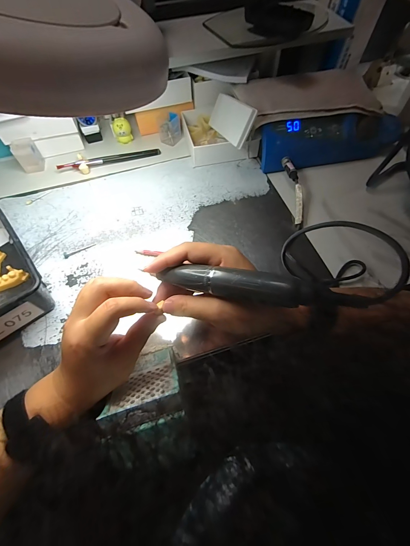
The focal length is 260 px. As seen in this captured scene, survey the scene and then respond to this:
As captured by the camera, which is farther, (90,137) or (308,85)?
(90,137)

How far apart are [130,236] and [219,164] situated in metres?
0.225

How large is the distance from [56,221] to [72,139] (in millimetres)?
192

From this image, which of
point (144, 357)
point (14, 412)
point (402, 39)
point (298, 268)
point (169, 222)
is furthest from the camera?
point (402, 39)

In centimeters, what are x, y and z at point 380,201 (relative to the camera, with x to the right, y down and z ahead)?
(30.1, -12.2, 44.7)

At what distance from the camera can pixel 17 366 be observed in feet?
1.047

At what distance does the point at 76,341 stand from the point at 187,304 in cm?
10.3

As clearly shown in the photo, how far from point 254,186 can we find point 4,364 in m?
0.453

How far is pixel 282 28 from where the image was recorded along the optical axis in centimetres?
43.4

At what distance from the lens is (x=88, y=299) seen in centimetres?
24.0

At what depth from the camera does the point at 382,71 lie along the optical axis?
0.574 meters

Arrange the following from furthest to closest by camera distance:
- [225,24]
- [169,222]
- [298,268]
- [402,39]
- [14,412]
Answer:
[402,39], [225,24], [169,222], [298,268], [14,412]

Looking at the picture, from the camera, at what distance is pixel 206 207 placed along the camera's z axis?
17.44 inches

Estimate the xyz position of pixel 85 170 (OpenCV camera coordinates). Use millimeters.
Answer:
(-227, -193, 493)

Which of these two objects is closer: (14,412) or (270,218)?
(14,412)

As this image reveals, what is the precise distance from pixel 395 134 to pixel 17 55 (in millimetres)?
594

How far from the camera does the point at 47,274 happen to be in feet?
1.257

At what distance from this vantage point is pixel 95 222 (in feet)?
1.419

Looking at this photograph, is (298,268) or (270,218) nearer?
(298,268)

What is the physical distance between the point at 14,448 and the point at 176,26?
67.1 centimetres

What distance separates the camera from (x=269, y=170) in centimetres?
47.2

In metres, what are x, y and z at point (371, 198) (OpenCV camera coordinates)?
(0.287, -0.129, 0.448)

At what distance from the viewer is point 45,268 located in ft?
1.275
